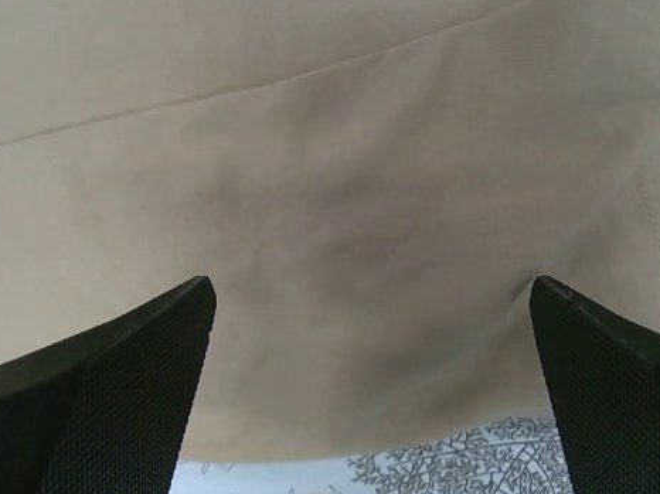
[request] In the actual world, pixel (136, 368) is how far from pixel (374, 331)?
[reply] Approximately 91 mm
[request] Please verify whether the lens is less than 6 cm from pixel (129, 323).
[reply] No
